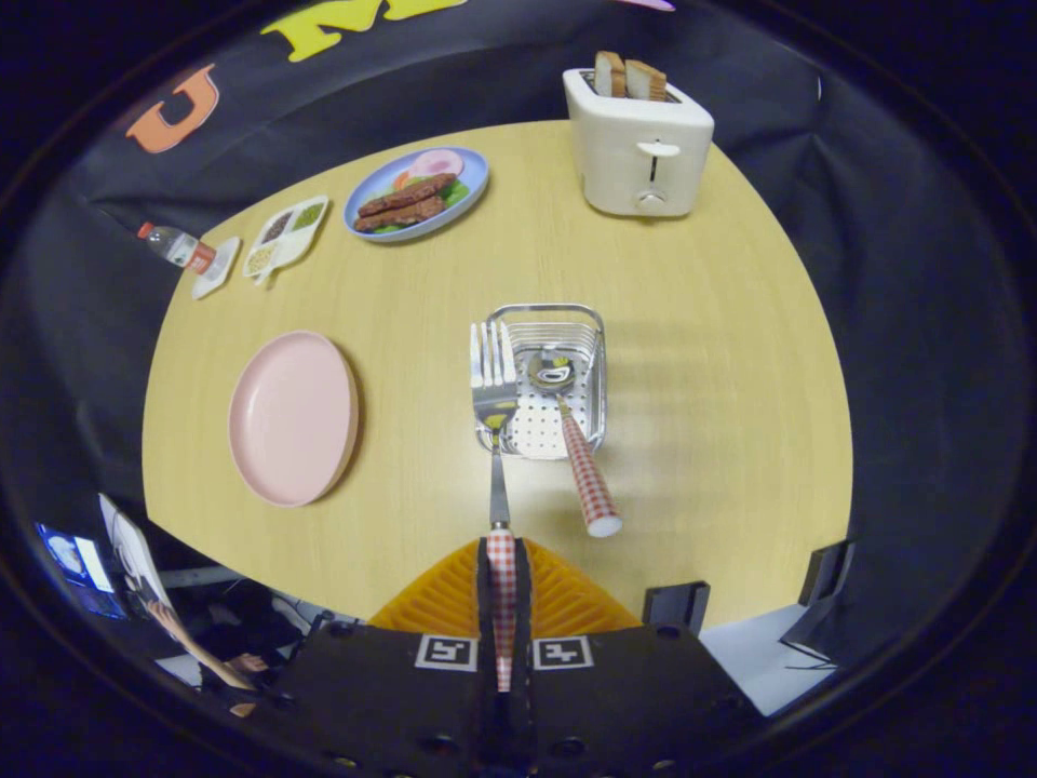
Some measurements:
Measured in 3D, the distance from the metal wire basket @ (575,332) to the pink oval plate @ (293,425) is 31.9 centimetres.
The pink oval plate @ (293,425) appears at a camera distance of 33.5 centimetres.
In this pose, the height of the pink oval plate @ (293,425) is 2.0 centimetres.
